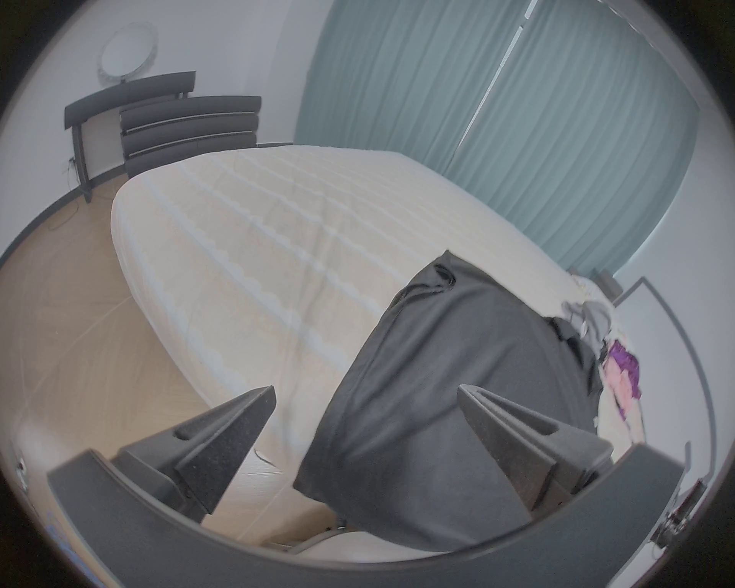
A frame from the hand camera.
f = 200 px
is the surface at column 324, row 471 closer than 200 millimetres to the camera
Yes.
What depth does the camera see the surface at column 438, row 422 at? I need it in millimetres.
That's 156 millimetres.
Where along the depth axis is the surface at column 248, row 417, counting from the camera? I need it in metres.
Depth: 0.07 metres.
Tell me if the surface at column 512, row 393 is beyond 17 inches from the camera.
No.
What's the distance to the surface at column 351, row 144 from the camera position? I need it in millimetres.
Around 1562 millimetres.
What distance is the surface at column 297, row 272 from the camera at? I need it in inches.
It's about 9 inches away.
